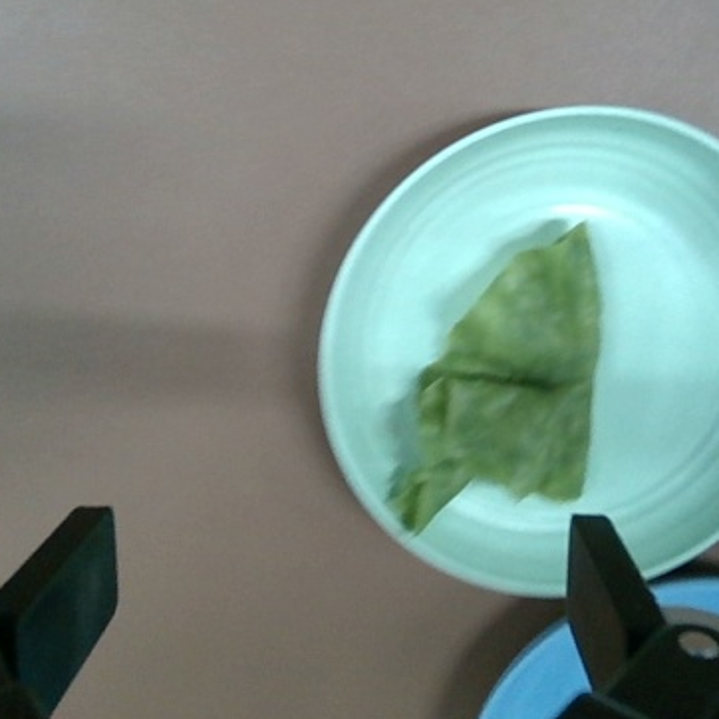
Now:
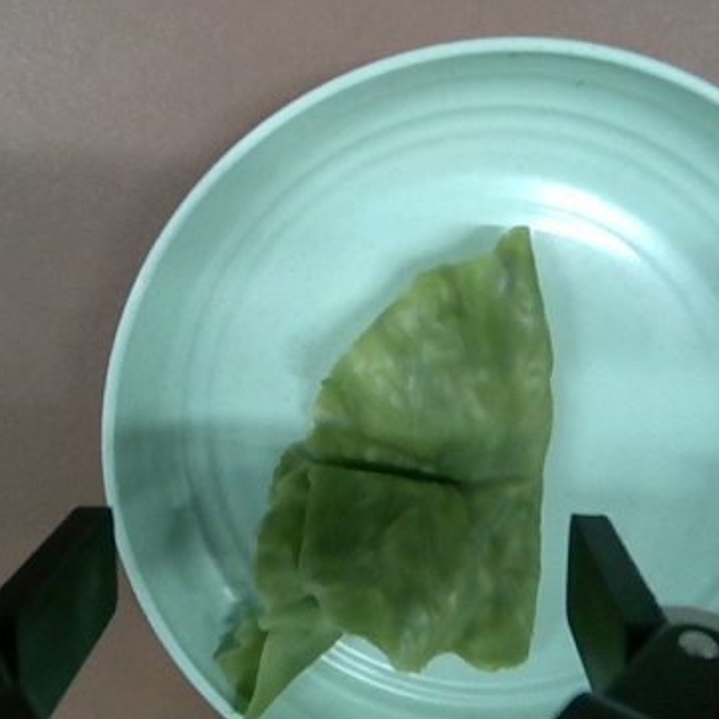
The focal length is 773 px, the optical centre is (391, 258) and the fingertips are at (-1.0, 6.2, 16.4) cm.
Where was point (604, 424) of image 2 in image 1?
[632, 344]
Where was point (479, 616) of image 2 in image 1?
[553, 469]
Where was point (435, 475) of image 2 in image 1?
[528, 380]
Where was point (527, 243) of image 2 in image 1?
[586, 232]
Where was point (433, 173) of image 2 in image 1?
[523, 186]
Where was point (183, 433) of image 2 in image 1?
[364, 359]
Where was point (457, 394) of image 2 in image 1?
[542, 328]
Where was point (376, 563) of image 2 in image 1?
[492, 436]
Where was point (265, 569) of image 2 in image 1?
[419, 443]
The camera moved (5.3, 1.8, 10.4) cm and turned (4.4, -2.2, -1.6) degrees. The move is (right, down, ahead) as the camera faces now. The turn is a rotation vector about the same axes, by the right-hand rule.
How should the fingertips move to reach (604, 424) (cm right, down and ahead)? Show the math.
Same point in image 1: (632, 344)
Lens distortion: small
With the camera's turn undone = (632, 344) rotated by (-4.4, 2.2, 1.6) degrees = (665, 414)
Parallax in x = 665 - 604 = 61 px
Pixels from centre = 665 - 391 = 274 px
Depth = (focal length * move right - pixels from centre * move ahead) / parallax = (773 * 5.3 - 274 * 10.4) / 61 = (4096.9 - 2849.6) / 61 = 1247.3 / 61 = 20.4 cm
Right of the camera = (x - centre x) * depth / focal length = (604 - 391) * 20.4 / 773 = 5.6 cm
Down from the camera = (y - centre y) * depth / focal length = (424 - 258) * 20.4 / 773 = 4.4 cm
From the fingertips = (right, down, depth) - fingertips = (5.6, 4.4, 20.4) - (-1.0, 6.2, 16.4) = (6.6, -1.8, 4.0) cm
Between the fingers? no
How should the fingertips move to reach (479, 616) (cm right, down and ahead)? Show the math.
Same point in image 1: (553, 469)
Lens distortion: small
With the camera's turn undone = (553, 469) rotated by (-4.4, 2.2, 1.6) degrees = (582, 542)
Parallax in x = 582 - 479 = 103 px
Pixels from centre = 582 - 391 = 191 px
Depth = (focal length * move right - pixels from centre * move ahead) / parallax = (773 * 5.3 - 191 * 10.4) / 103 = (4096.9 - 1986.4) / 103 = 2110.5 / 103 = 20.5 cm
Right of the camera = (x - centre x) * depth / focal length = (479 - 391) * 20.5 / 773 = 2.3 cm
Down from the camera = (y - centre y) * depth / focal length = (616 - 258) * 20.5 / 773 = 9.5 cm
From the fingertips = (right, down, depth) - fingertips = (2.3, 9.5, 20.5) - (-1.0, 6.2, 16.4) = (3.3, 3.3, 4.1) cm
Between the fingers? no
